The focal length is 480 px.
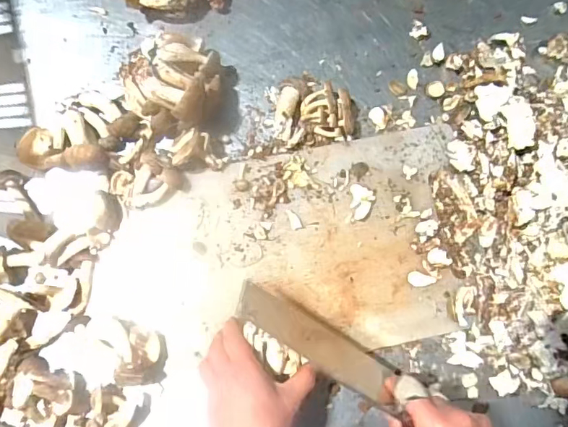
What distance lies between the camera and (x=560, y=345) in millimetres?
550

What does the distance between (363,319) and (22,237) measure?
0.406 m

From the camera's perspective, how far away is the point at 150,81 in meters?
0.535

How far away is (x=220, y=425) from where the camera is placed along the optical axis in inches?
17.45

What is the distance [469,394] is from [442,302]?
0.357ft

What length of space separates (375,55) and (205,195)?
295mm

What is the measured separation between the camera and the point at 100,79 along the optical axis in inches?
24.70

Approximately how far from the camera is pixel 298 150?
1.979 ft

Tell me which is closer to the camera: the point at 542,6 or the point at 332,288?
the point at 332,288

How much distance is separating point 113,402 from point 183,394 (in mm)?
76

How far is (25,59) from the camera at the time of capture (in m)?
0.632

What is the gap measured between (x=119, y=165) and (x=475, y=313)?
455mm

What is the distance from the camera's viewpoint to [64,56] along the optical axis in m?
0.632

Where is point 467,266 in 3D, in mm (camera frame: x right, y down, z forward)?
(222, 64, 583)

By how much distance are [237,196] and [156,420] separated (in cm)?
27.2

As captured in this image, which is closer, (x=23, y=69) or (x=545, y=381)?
(x=545, y=381)

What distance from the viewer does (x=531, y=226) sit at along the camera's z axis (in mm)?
542

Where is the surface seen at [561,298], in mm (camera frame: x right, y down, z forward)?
(299, 91, 519)

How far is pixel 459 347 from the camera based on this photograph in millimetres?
570

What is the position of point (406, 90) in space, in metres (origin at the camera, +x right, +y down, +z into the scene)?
(0.161, -0.161, 0.634)
